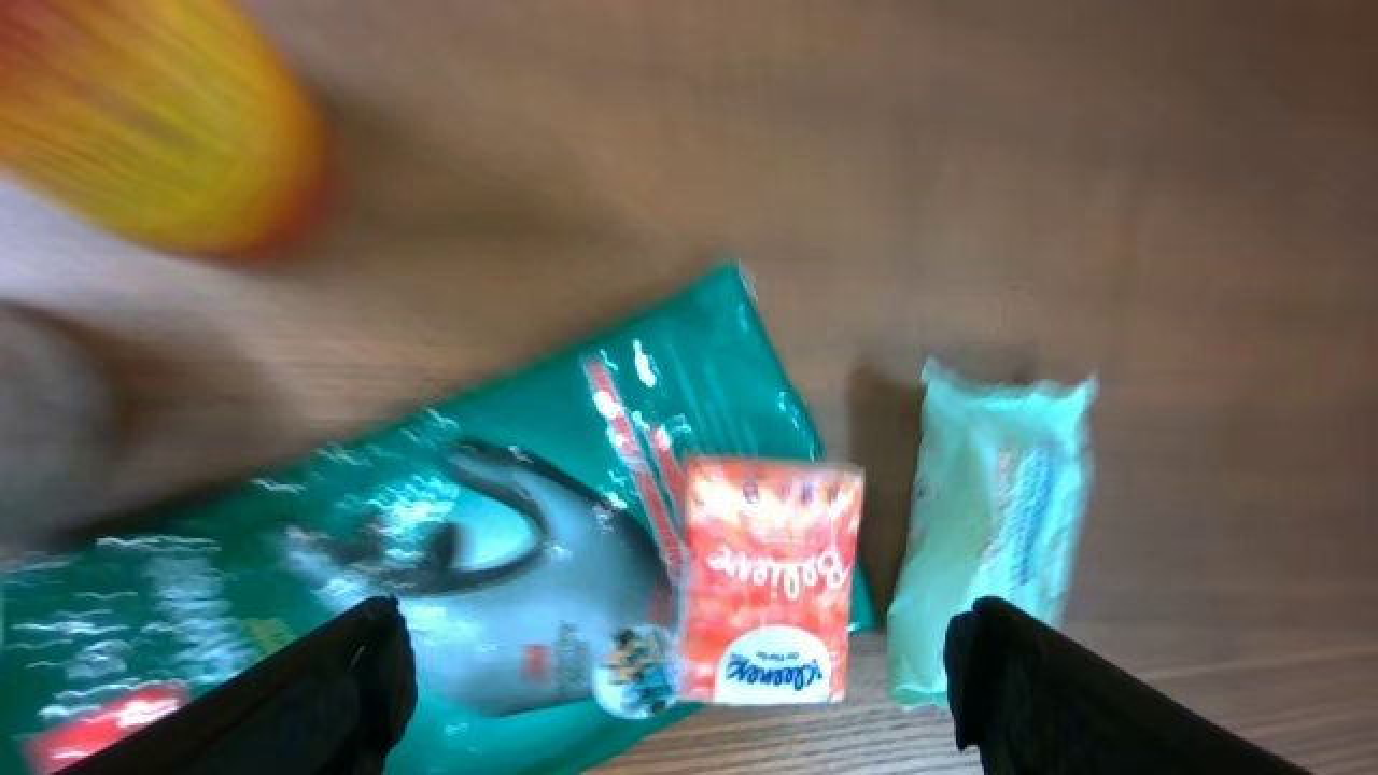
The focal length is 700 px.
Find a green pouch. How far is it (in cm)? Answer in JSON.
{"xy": [1002, 483], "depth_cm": 23.2}
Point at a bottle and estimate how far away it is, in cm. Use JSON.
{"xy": [160, 117], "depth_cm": 12.2}
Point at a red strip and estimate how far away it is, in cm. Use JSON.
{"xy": [599, 377], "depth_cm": 21.9}
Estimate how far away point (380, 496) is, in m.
0.20
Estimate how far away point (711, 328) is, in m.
0.23
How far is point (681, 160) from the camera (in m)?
0.24
